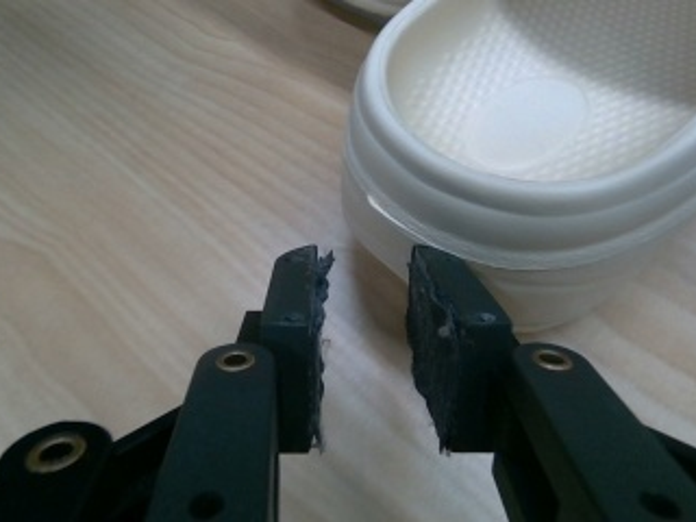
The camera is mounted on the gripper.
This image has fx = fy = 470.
<question>Range to the cream foam clog at pixel [564, 140]? No need to be exact.</question>
<answer>Roughly 136mm from the viewpoint.</answer>
<question>What depth does the camera see the spot at pixel [25, 283] at? No need to be exact.</question>
<answer>157mm.</answer>
<question>I need the depth offset of the spot at pixel [155, 90] relative to the spot at pixel [544, 266], please. No need to be exact.</question>
<answer>Roughly 95mm.</answer>
<question>So how far away from us is the spot at pixel [479, 327] in this picture? No need to be exact.</question>
<answer>Roughly 73mm from the viewpoint.</answer>
<question>Estimate how far from the lens the spot at pixel [101, 338] is. No need to be exact.</question>
<answer>Roughly 146mm.</answer>
<question>How far does the spot at pixel [359, 207] lie from the point of view of this shot? No need to be exact.</question>
<answer>Looks like 131mm.</answer>
<question>How far are the cream foam clog at pixel [564, 140] and the spot at pixel [359, 207] from each other? No need to be exact.</question>
<answer>Estimated: 61mm.</answer>
